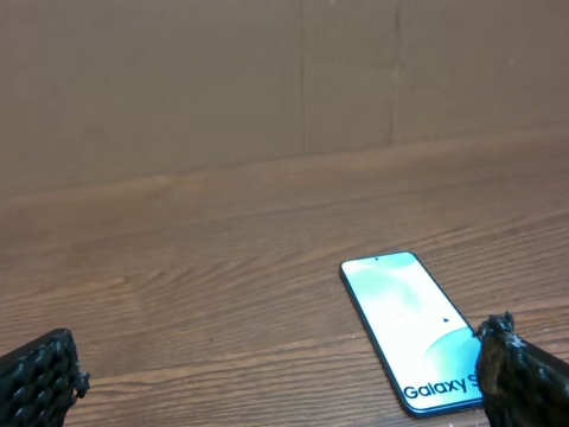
- Tell me whether the spot at (535, 355) is closer to the camera than the spot at (250, 301).
- Yes.
- Of the two, the spot at (491, 82) and the spot at (555, 276), which is closest to the camera? Use a full sentence.
- Between the spot at (491, 82) and the spot at (555, 276), the lens is nearest to the spot at (555, 276).
- Of the two, the spot at (323, 236) and the spot at (216, 196), which is closest to the camera? Use a full sentence.
- From the camera's viewpoint, the closer of the spot at (323, 236) and the spot at (216, 196) is the spot at (323, 236).
- From the spot at (535, 355), how far is the spot at (250, 301)? (Unit: cm) Roughly is fine. Use a full sentence.
- The distance from the spot at (535, 355) to the spot at (250, 301) is 28 cm.
- Depth estimate for the spot at (441, 233), please. (Unit: cm) Roughly is fine. Use a full sentence.
- The estimated depth of the spot at (441, 233) from the camera is 42 cm.
- Give an estimate of the distance between the spot at (441, 233) and the spot at (491, 82). (Unit: cm) Roughly is fine. Use a full sentence.
- From the spot at (441, 233) to the spot at (491, 82) it is 36 cm.
- What's the spatial distance between the spot at (216, 196) and the spot at (555, 276)? (Unit: cm) Roughly is fine. Use a full sentence.
- Measured point to point, the spot at (216, 196) and the spot at (555, 276) are 38 cm apart.
